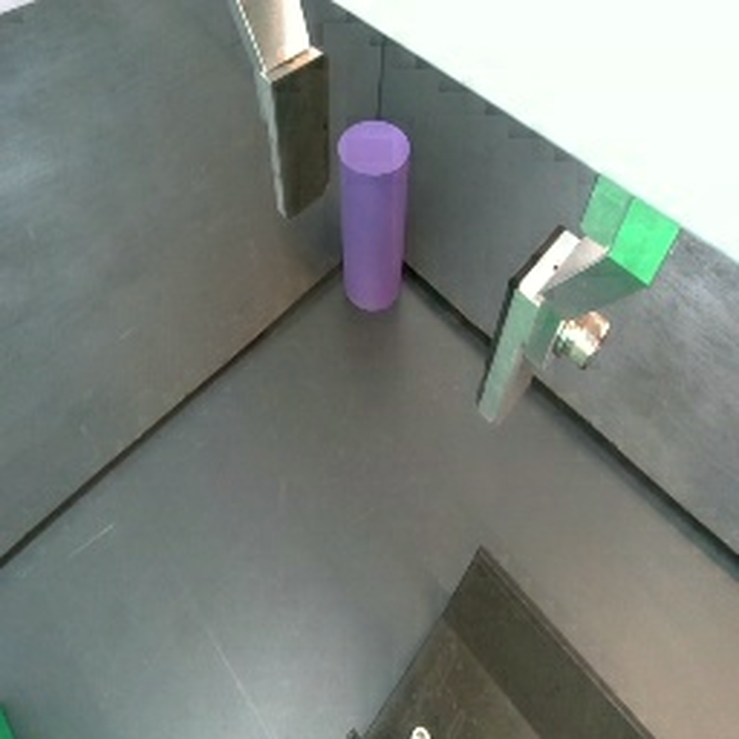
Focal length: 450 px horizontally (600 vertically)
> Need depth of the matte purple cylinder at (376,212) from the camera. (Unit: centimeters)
31.9 cm
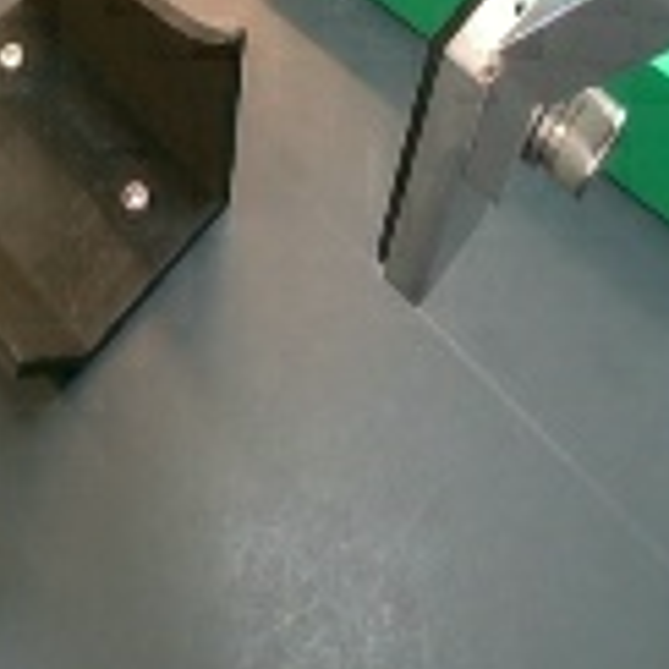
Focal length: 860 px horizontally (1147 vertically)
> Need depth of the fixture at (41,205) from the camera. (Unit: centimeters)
31.8 cm
